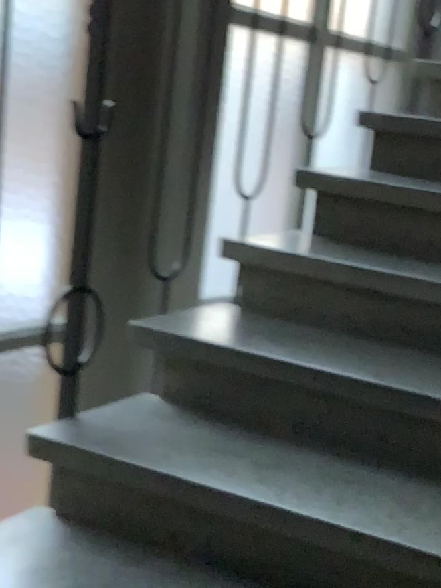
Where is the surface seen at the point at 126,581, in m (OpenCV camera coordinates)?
(-0.15, 0.47, 1.77)

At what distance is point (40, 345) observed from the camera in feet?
8.35

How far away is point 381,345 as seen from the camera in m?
2.29

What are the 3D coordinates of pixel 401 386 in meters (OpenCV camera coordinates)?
(0.33, 0.17, 1.95)

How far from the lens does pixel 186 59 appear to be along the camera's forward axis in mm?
2730

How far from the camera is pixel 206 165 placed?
275 cm

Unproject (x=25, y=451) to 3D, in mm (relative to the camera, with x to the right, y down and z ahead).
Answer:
(-377, 305, 2124)

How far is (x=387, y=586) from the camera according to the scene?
1.67 m

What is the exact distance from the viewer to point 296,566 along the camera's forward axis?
1774 mm

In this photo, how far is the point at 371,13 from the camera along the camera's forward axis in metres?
3.73

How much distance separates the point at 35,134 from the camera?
2.00 metres

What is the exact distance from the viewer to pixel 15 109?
1971 mm
